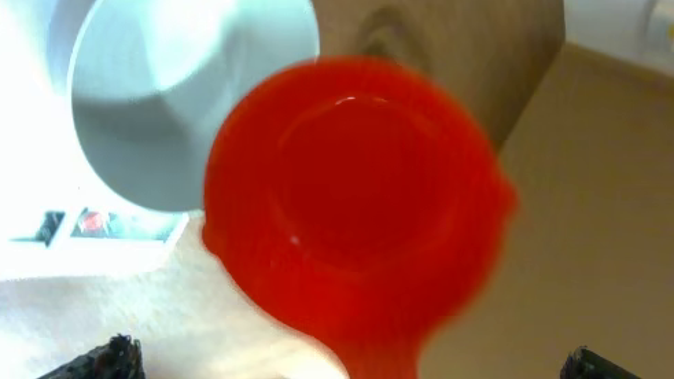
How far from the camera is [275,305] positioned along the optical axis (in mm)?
91

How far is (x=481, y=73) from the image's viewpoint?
0.620 m

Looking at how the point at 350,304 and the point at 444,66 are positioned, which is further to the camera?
the point at 444,66

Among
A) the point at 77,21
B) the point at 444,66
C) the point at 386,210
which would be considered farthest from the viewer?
the point at 444,66

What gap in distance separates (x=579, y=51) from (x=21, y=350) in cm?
94.0

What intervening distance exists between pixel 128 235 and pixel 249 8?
0.506ft

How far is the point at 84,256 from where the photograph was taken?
264mm

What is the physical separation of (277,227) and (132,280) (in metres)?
0.274

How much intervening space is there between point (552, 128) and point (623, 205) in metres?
0.188

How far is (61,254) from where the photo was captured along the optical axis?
252 millimetres

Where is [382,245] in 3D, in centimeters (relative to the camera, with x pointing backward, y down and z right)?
(-9.3, 1.2, 1.0)

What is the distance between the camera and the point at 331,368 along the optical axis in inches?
30.01

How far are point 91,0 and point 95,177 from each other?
6.1 centimetres

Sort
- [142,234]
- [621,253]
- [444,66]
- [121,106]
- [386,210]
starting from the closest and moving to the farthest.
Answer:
[386,210], [121,106], [142,234], [444,66], [621,253]

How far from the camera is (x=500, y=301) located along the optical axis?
2.627 feet

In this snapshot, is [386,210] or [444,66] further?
[444,66]

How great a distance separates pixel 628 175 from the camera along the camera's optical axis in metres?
0.765

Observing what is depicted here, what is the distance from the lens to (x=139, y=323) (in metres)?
0.350

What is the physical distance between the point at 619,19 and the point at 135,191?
76.7 cm

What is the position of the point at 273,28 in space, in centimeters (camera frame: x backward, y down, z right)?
(-22.6, -8.0, -3.1)

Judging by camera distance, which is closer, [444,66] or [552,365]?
[444,66]

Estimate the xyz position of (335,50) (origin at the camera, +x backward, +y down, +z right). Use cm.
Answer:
(-36.7, -11.2, -0.1)

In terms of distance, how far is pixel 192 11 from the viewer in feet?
0.702
